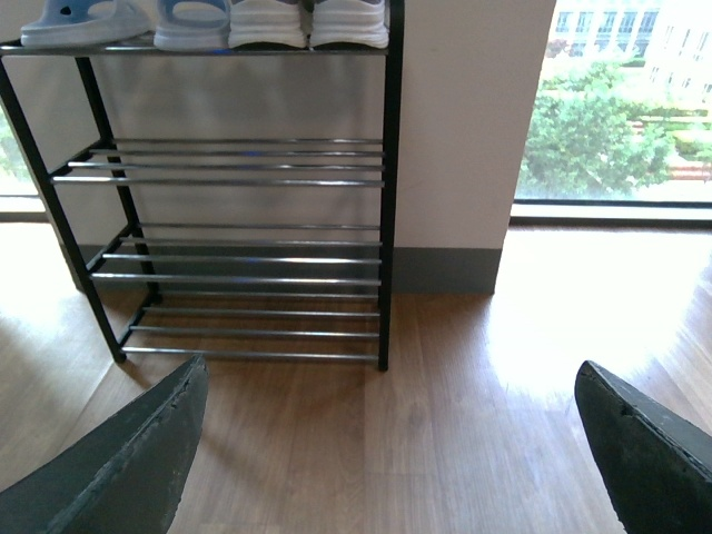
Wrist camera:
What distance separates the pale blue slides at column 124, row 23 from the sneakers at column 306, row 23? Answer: 230 mm.
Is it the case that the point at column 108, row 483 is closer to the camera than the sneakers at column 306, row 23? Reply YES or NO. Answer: YES.
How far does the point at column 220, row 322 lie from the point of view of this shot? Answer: 892 mm.
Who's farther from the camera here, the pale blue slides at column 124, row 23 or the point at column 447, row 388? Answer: The point at column 447, row 388.
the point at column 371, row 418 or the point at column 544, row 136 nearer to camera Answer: The point at column 371, row 418.
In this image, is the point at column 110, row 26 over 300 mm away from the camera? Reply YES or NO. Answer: YES.
